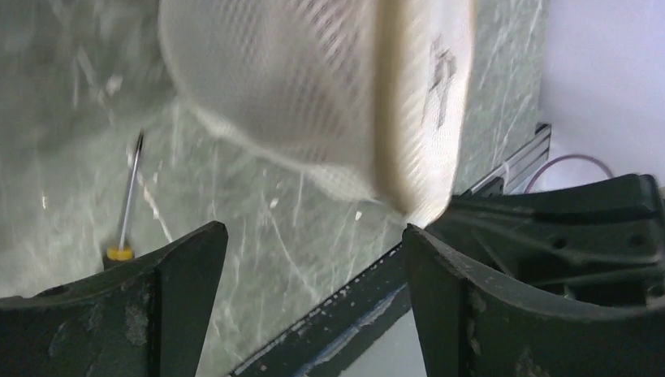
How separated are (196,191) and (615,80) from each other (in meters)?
0.636

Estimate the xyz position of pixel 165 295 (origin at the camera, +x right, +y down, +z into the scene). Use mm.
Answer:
(-45, 29, 94)

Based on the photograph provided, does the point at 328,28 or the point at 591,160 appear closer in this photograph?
the point at 328,28

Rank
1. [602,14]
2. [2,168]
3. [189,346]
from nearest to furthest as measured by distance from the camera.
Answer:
[189,346] < [2,168] < [602,14]

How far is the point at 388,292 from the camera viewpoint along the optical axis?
0.442 m

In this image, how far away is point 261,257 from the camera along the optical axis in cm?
30.1

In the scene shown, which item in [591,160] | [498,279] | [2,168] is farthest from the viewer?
[591,160]

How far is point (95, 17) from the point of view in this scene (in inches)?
7.22

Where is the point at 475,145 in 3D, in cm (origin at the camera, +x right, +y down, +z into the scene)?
(19.9, -5.9, 48.9)

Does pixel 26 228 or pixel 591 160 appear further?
pixel 591 160

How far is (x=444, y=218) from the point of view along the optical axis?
22.1cm

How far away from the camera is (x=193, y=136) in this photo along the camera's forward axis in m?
0.235

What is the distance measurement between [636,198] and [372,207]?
0.743ft

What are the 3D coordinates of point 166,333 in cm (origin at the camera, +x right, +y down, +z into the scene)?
(-4.5, 3.9, 9.4)

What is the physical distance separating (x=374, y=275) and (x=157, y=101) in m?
0.298

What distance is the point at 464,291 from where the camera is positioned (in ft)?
0.270

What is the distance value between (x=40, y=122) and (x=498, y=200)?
26.2 cm

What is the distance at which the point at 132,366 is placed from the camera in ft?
0.257

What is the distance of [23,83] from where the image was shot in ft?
0.566

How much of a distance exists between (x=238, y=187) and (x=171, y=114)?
72 mm

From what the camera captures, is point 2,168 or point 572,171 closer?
point 2,168

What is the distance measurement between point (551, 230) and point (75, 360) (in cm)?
21.7

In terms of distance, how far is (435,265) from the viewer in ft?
0.339
